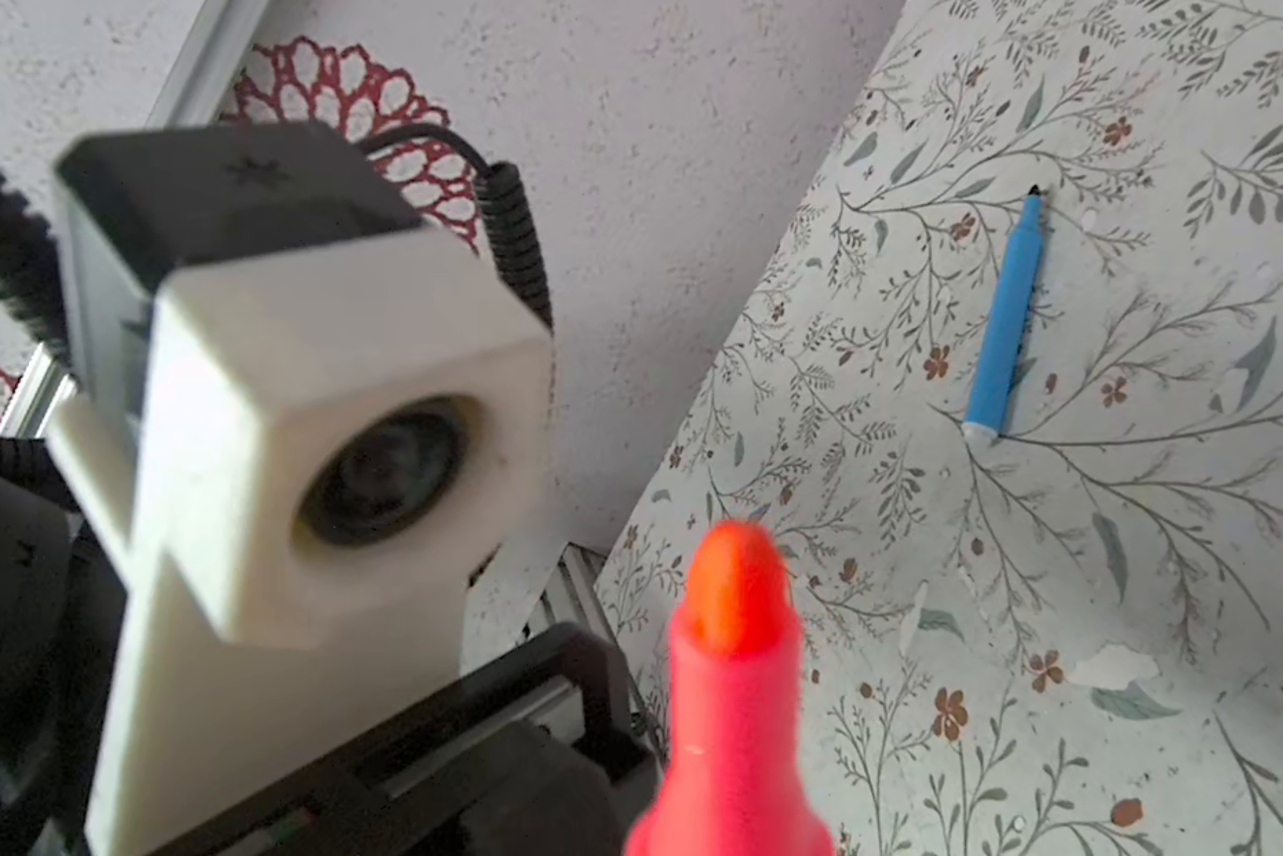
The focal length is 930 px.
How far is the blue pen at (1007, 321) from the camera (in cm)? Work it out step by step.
Actual size ≈ 12.0 cm
Edge pixels: (980, 443), (1038, 188)
Size in pixels = sqrt((1038 - 980)^2 + (443 - 188)^2) = 262 px
Depth = focal length * actual size / size in pixels = 930 * 12.0 / 262 = 42.6 cm
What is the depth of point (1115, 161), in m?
0.41
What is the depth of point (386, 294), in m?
0.09
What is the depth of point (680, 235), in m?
0.72
